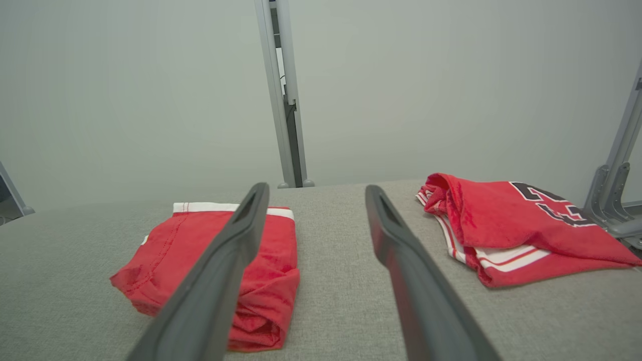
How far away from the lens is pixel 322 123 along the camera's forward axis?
30.19 inches

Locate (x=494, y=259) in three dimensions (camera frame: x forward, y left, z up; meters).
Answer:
(0.258, -0.187, -0.065)

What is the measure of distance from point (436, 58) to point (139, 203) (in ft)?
2.674

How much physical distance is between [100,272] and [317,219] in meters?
0.278

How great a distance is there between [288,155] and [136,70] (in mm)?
496

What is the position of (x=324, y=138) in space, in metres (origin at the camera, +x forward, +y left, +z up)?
(0.788, -0.015, 0.195)

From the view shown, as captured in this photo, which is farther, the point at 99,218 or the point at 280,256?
the point at 99,218

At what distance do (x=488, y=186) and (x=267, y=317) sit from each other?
13.74 inches

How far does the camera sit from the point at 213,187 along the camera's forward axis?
84.3 cm

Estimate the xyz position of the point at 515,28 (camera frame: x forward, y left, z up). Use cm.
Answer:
(64.2, -53.6, 46.4)

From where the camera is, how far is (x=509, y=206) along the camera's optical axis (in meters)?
0.295

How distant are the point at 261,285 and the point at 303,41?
68.6cm

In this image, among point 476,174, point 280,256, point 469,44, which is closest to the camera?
point 280,256

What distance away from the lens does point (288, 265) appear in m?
0.248

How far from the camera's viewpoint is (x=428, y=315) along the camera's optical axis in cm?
6.1

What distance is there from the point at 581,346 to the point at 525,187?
249 mm

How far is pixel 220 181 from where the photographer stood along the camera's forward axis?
0.852 m

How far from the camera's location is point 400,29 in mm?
652

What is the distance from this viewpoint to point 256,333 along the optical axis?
0.650 ft

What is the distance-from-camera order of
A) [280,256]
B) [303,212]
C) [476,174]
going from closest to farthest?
[280,256] < [303,212] < [476,174]

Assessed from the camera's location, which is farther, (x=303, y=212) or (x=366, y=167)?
(x=366, y=167)

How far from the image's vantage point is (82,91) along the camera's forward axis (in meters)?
0.723

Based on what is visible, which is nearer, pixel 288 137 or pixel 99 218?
pixel 99 218
